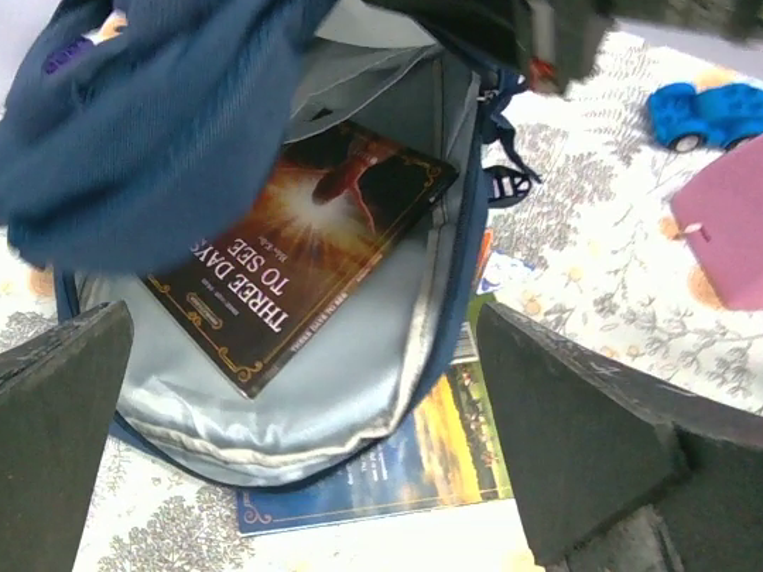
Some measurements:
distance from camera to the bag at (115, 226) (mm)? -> 214
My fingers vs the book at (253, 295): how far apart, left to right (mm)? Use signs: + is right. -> -32
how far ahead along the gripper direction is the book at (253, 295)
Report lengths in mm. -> 153
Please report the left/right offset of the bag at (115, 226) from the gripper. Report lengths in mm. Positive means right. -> -65
